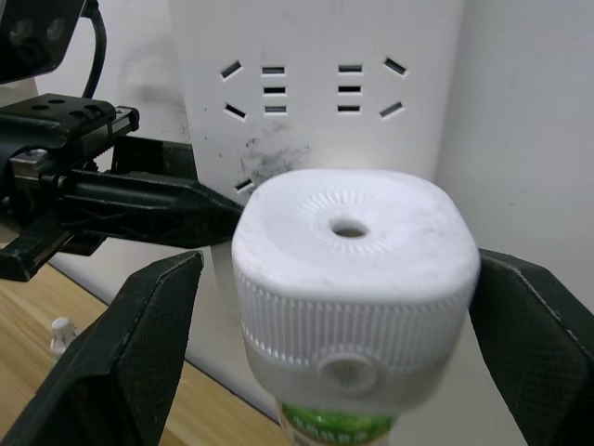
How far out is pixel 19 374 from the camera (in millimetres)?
326

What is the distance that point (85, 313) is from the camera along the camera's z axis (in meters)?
0.386

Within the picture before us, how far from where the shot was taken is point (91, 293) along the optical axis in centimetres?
41.6

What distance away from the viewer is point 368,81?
0.106 m

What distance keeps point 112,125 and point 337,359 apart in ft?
0.470

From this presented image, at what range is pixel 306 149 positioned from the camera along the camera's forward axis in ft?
0.387

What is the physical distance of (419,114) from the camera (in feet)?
0.361

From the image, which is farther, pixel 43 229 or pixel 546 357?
pixel 43 229

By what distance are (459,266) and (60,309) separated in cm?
43.6

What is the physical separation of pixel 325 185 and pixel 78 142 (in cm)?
9.6

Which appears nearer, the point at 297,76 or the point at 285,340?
the point at 285,340

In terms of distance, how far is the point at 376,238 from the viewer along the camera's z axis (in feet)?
0.264

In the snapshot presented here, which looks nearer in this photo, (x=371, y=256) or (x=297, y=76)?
(x=371, y=256)

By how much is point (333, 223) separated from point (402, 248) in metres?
0.019

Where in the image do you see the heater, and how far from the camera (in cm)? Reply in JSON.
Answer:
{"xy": [354, 280], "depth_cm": 7.2}

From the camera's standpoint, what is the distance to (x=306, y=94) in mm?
110

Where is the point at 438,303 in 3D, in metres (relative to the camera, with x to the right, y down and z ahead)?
(0.028, 0.016, 0.071)

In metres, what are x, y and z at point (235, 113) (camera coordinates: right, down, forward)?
(-0.020, -0.035, 0.118)
